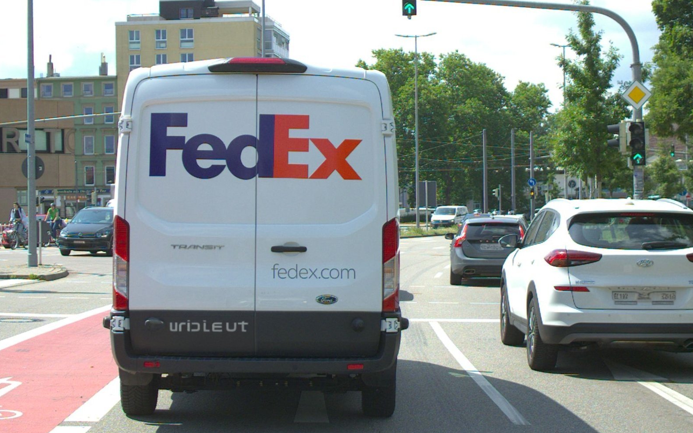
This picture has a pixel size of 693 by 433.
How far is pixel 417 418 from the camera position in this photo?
11110 mm

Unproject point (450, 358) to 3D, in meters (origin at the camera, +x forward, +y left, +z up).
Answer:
(15.55, -1.07, -1.46)

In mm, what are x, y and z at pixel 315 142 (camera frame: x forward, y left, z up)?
(9893, 199, 486)

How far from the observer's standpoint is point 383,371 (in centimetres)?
977

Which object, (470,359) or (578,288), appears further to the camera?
(470,359)

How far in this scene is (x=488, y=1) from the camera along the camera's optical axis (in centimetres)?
2806

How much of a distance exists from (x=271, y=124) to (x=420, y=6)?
60.5 ft

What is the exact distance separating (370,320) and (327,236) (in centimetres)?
61

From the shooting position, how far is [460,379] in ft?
44.8

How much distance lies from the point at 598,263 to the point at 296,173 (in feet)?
14.6

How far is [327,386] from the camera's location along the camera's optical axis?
35.5 ft

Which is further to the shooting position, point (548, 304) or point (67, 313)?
point (67, 313)

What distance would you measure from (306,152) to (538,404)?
130 inches

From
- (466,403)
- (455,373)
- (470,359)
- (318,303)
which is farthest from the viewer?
(470,359)

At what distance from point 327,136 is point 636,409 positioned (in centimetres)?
368

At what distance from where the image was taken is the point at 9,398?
1202cm

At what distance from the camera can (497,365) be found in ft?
49.1

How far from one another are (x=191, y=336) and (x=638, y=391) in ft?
15.4

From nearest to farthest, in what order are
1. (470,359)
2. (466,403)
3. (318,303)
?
(318,303) → (466,403) → (470,359)

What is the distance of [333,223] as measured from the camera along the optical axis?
32.3ft

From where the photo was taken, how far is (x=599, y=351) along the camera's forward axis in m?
14.0

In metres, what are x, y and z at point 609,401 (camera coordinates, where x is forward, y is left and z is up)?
(12.27, -2.13, -1.49)

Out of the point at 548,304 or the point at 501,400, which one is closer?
the point at 501,400
